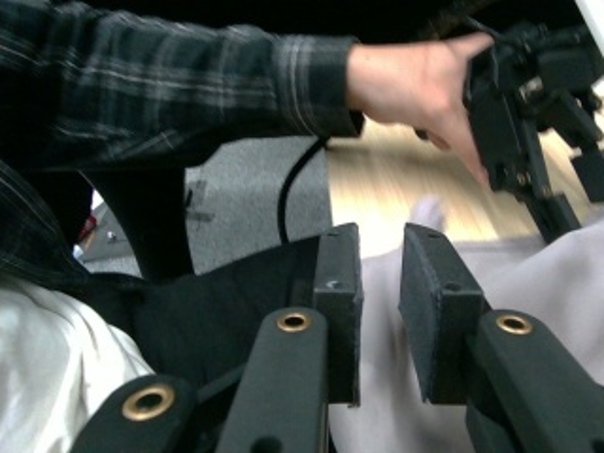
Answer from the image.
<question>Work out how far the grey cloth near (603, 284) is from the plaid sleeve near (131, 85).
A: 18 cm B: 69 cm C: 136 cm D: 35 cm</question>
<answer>D</answer>
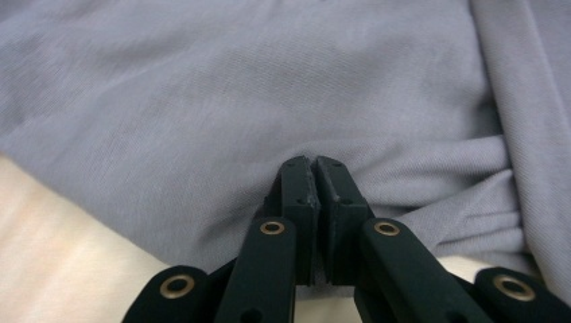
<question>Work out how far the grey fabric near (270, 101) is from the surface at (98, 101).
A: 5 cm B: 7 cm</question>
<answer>B</answer>
